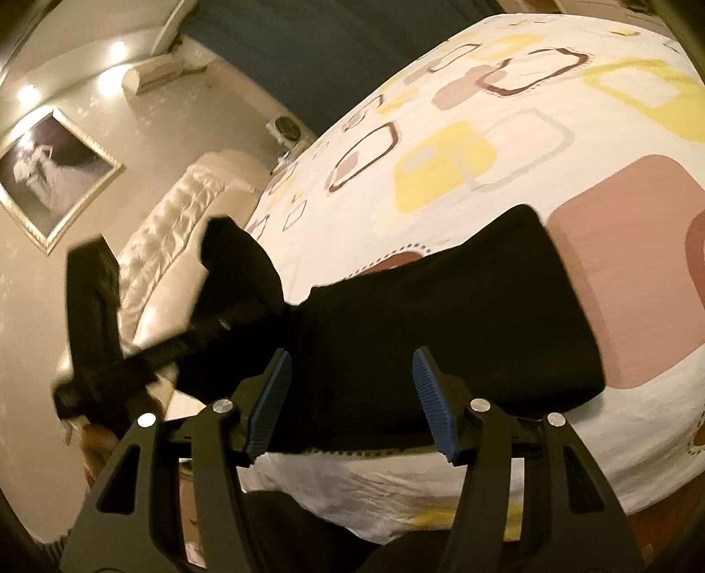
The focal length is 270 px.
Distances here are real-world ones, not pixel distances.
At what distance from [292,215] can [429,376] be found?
836mm

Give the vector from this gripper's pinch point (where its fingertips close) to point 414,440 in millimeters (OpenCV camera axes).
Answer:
(50, 91, 59)

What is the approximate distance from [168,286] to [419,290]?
1276 millimetres

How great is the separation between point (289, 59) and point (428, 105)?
2758mm

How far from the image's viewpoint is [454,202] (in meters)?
0.314

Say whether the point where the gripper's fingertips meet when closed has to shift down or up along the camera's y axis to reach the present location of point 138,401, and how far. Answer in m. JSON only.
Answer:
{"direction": "down", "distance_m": 0.042}

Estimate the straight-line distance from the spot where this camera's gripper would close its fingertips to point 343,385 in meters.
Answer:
0.130

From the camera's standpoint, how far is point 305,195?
0.874 m

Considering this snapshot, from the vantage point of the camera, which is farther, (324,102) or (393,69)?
(324,102)

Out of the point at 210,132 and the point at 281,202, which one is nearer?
the point at 281,202

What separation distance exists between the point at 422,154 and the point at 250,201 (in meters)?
1.474

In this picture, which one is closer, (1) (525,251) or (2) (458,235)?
(1) (525,251)

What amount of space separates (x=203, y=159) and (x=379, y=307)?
1.986 metres

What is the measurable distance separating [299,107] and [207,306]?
3.306 m

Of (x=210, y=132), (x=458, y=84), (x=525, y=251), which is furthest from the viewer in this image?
(x=210, y=132)

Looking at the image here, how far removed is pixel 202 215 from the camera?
4.592 feet

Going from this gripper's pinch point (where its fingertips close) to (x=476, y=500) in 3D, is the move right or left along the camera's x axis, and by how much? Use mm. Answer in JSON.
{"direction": "right", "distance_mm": 27}

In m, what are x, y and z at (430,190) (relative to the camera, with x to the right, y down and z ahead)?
(0.114, -0.136, 0.363)

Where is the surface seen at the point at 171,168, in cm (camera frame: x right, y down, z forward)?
(-142.2, -91.0, 163.8)

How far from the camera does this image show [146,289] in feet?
3.355

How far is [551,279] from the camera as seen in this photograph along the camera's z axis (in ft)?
0.508

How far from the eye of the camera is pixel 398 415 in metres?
0.193

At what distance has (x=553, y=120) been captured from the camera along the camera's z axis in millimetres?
230

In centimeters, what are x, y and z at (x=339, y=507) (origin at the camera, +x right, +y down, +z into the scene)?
(-1.6, 27.8, 25.0)

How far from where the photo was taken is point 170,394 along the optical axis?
864 millimetres

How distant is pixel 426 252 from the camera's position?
1.008 ft

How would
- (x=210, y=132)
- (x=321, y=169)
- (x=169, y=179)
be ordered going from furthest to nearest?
(x=210, y=132)
(x=169, y=179)
(x=321, y=169)
